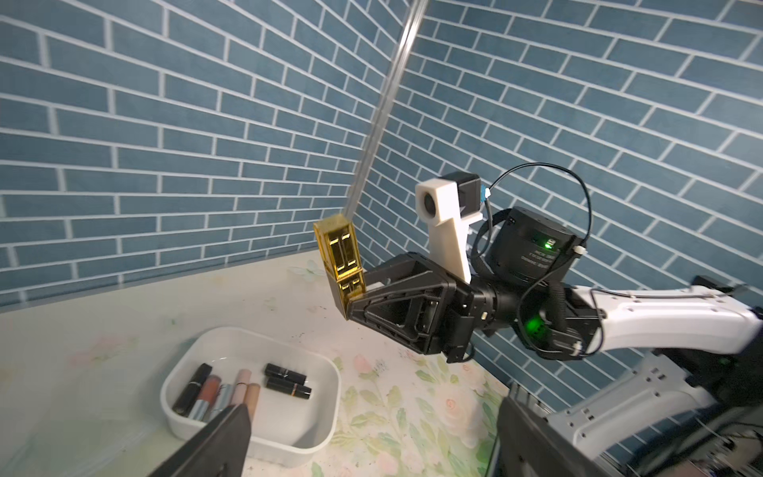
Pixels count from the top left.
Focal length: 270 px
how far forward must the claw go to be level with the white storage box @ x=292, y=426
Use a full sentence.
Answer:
The approach-axis offset between the TCP and the white storage box @ x=292, y=426 is 0.212 m.
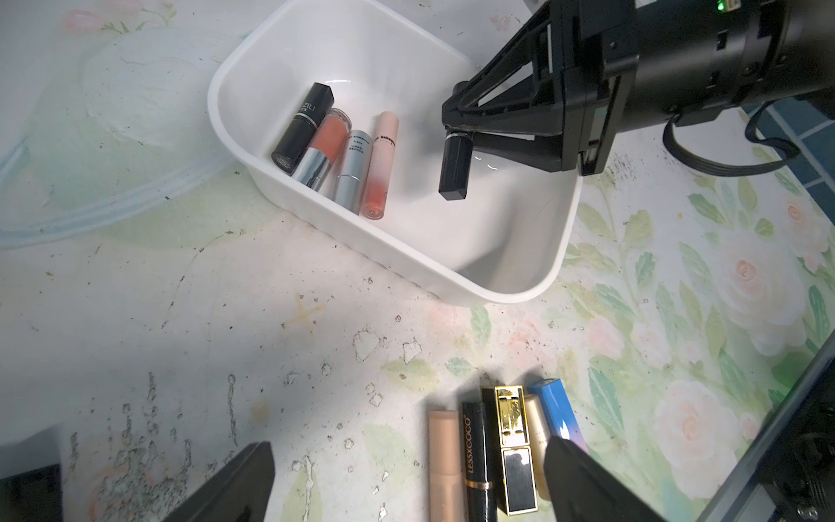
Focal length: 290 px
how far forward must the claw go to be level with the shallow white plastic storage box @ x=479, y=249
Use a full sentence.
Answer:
The approach-axis offset between the TCP and the shallow white plastic storage box @ x=479, y=249 is 0.180 m.
